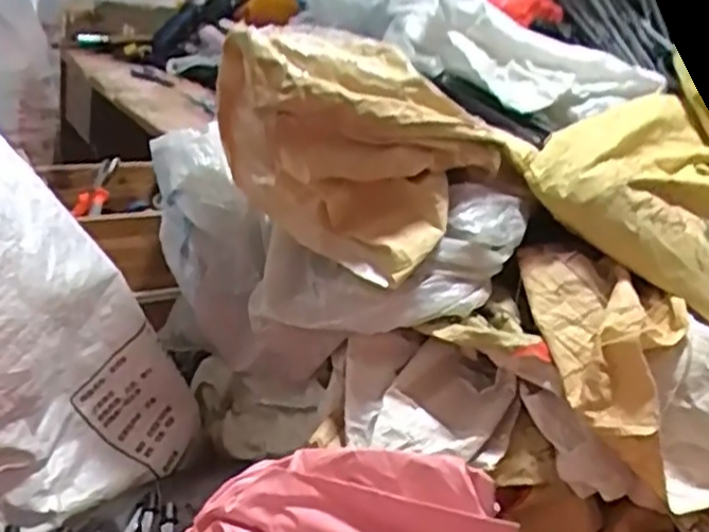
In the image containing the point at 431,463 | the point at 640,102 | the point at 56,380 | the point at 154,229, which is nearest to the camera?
the point at 431,463

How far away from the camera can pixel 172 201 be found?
80.4 cm

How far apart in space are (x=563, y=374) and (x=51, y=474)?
49.0cm

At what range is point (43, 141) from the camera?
83.10 inches

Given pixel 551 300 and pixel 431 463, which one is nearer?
pixel 431 463

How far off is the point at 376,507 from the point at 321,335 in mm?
192

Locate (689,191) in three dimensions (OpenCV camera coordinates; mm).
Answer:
(329, -73, 731)

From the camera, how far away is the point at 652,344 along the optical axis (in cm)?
68.5

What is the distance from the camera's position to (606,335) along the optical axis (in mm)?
681

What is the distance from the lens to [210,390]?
0.919m

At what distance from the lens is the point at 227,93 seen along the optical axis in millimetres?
685

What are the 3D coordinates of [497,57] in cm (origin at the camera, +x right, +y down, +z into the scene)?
(18.0, -26.2, 93.6)

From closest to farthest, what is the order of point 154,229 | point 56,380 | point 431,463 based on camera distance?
1. point 431,463
2. point 56,380
3. point 154,229

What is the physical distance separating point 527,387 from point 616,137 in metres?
0.283

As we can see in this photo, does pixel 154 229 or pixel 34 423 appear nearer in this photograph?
pixel 34 423

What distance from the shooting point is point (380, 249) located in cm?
70.6

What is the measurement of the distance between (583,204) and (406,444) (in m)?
0.292

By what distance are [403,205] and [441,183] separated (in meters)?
0.052

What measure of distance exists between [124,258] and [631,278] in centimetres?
62.8

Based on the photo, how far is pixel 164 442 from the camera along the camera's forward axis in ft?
2.563

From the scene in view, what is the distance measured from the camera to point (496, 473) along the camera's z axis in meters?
0.717

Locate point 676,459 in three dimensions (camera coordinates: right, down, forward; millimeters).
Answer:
(302, 181, 697)

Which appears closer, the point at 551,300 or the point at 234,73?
the point at 234,73
